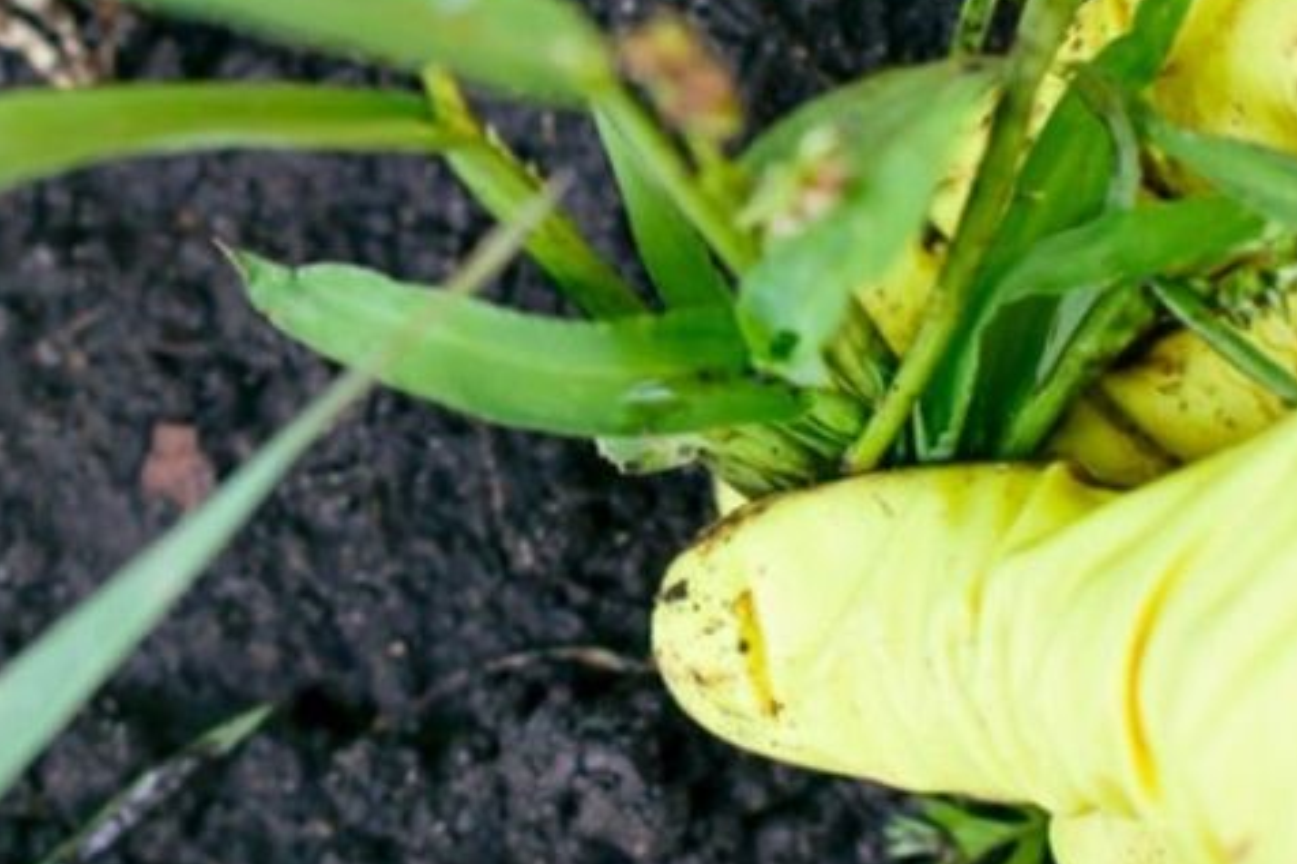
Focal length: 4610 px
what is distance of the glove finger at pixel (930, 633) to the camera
About 497 millimetres.
